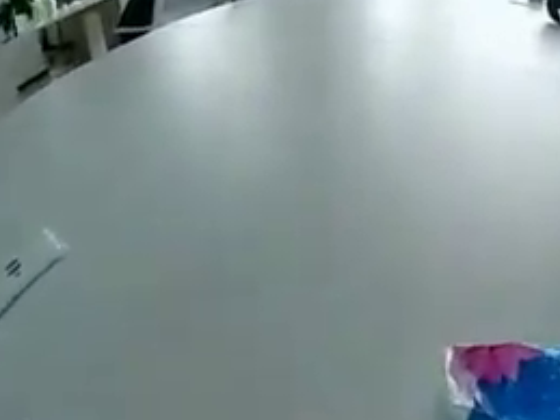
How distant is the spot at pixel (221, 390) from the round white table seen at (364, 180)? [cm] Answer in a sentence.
The distance separating the round white table seen at (364, 180) and the spot at pixel (221, 390) is roughly 16.6 cm.
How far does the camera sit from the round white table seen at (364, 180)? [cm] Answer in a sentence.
The round white table seen at (364, 180) is at a depth of 29.8 cm.
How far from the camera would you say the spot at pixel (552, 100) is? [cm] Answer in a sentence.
Along the camera's viewing axis, the spot at pixel (552, 100) is 37.3 cm out.
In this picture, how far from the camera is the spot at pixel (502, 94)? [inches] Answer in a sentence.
The spot at pixel (502, 94) appears at a camera distance of 15.3 in.
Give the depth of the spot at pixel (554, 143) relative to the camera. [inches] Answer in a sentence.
The spot at pixel (554, 143) is at a depth of 12.1 in.
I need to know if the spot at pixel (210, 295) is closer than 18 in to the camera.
Yes
